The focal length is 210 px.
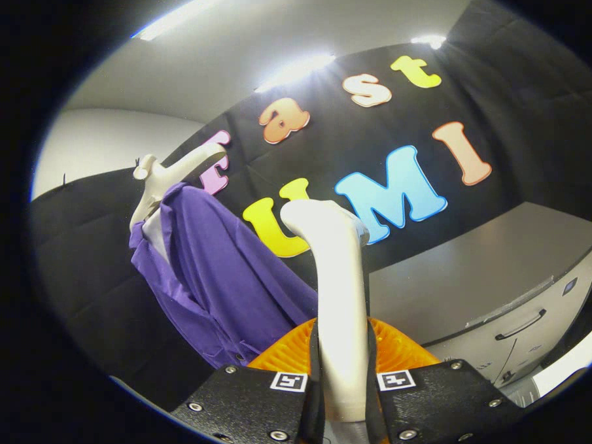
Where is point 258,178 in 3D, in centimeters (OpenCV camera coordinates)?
(-16.2, -20.6, 88.3)

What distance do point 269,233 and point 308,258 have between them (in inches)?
7.64

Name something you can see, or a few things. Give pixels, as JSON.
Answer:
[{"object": "drawer handle", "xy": [521, 324]}, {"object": "pale hanger", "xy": [168, 172]}]

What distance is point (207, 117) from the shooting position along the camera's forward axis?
3.072 m

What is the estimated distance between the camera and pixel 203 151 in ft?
1.164

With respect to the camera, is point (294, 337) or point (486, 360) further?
point (486, 360)

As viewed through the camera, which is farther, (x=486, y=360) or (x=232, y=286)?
(x=232, y=286)

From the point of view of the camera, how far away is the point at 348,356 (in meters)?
0.088

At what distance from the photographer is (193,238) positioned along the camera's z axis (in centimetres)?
33.1

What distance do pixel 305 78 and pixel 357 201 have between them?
725 millimetres

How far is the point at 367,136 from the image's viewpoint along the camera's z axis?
2.360ft

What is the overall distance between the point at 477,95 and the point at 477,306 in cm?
95.9

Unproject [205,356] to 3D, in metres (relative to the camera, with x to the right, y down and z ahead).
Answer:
(-0.246, 0.365, 0.390)

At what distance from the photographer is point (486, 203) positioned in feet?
1.847

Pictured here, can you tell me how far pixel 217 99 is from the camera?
8.853 ft

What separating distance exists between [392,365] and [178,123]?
11.613 ft

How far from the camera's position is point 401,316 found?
12.30 inches

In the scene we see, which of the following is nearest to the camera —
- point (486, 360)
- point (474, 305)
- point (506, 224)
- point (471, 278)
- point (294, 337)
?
point (294, 337)
